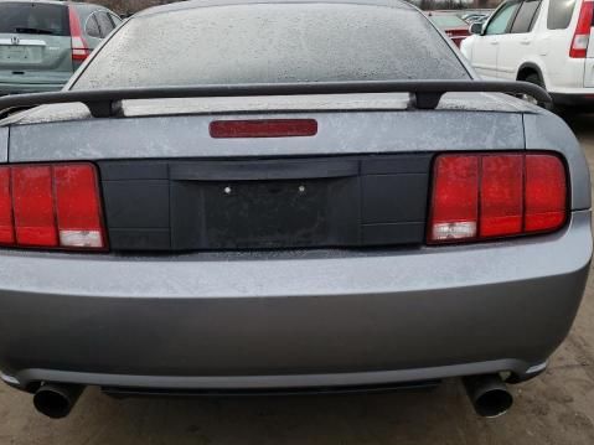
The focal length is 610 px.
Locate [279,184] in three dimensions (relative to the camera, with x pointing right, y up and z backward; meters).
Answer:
(-0.05, 0.11, -1.73)

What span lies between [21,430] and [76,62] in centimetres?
722

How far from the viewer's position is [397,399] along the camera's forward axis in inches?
105

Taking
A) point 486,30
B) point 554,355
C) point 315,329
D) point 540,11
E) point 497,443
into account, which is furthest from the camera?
point 486,30

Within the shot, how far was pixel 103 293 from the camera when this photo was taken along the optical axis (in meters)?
1.68

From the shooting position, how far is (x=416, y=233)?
1765 mm

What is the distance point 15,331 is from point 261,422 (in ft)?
3.63

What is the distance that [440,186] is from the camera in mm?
1762

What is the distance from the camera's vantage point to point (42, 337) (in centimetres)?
175

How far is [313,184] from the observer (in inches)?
68.2

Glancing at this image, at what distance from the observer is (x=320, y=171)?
1715mm

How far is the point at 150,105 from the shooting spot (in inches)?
74.2

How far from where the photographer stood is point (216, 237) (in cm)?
174

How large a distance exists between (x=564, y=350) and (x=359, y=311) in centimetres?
179

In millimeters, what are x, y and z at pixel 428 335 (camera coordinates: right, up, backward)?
(369, -317, -1726)

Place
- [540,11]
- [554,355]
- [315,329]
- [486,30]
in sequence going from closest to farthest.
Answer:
[315,329] → [554,355] → [540,11] → [486,30]

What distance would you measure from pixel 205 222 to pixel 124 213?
0.76 ft

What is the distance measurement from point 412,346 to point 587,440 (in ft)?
3.60

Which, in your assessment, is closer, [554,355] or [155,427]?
[155,427]

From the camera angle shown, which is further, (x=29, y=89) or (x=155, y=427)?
(x=29, y=89)

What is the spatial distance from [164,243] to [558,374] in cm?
198

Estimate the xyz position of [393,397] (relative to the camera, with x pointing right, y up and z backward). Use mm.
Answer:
(418, -755, -2656)

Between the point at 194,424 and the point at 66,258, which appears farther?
the point at 194,424
